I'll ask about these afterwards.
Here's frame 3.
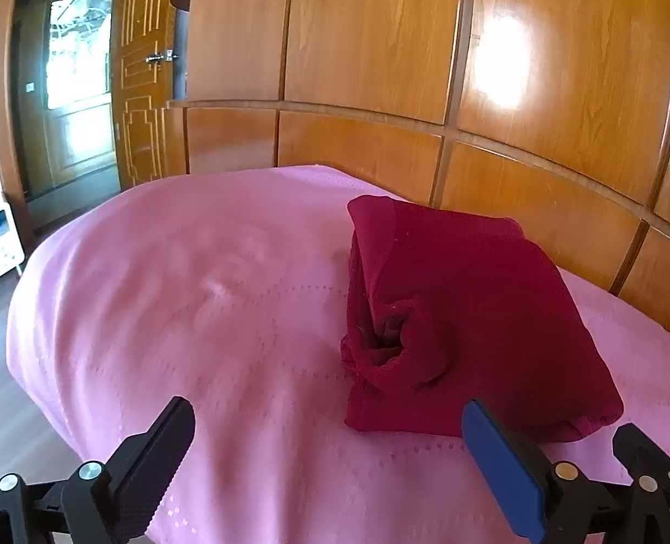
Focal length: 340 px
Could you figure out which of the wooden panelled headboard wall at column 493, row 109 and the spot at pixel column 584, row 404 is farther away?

wooden panelled headboard wall at column 493, row 109

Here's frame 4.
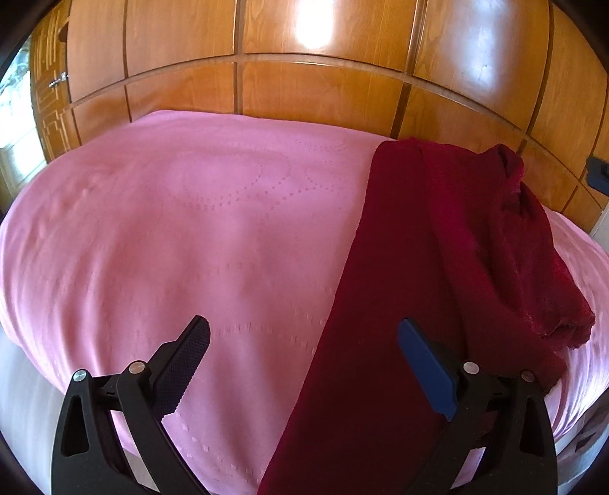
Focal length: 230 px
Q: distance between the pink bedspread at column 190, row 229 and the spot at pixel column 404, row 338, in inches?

7.0

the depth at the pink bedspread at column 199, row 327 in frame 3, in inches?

10.2

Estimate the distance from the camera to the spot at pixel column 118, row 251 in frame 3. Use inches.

12.6

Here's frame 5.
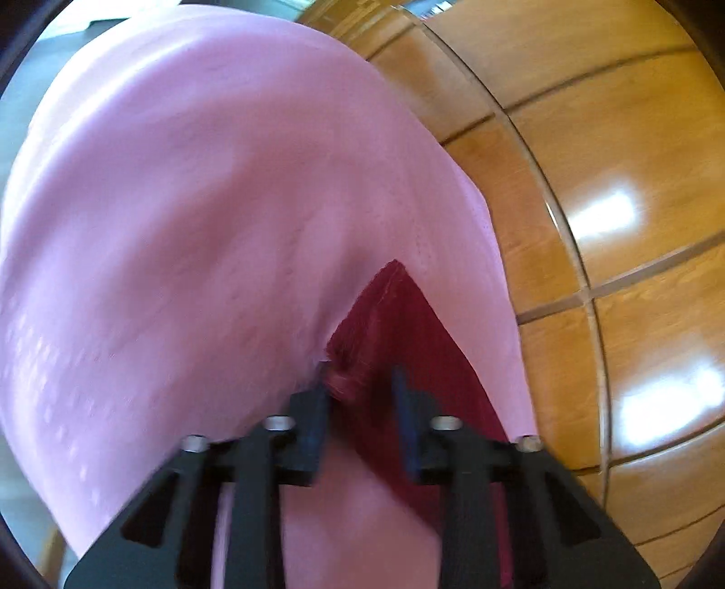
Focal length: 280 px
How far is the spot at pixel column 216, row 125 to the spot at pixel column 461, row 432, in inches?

6.3

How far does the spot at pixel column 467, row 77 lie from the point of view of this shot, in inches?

16.0

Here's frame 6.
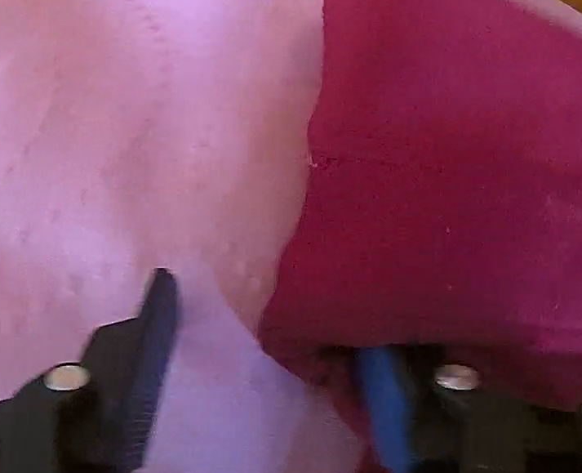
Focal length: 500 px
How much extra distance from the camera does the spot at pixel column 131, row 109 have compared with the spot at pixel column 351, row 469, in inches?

1.6

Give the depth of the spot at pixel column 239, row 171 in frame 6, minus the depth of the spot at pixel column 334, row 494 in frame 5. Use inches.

2.1

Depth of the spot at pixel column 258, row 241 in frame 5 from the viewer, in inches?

4.4

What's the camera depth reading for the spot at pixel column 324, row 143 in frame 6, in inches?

6.2

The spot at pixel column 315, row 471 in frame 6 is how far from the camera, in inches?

4.6

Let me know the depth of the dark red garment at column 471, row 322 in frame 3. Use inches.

9.0

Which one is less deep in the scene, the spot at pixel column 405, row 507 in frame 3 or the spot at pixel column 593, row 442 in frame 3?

spot at pixel column 405, row 507 in frame 3

